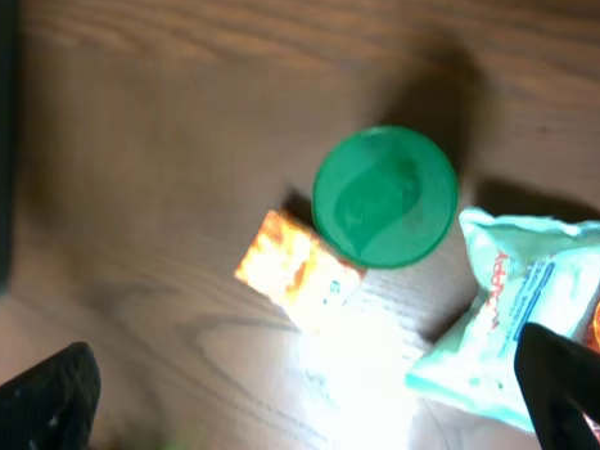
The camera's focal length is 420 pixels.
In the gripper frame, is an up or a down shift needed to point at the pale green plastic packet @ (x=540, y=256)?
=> Down.
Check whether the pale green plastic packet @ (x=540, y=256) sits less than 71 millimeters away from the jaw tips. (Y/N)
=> N.
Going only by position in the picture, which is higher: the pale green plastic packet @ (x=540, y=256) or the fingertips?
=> The pale green plastic packet @ (x=540, y=256).
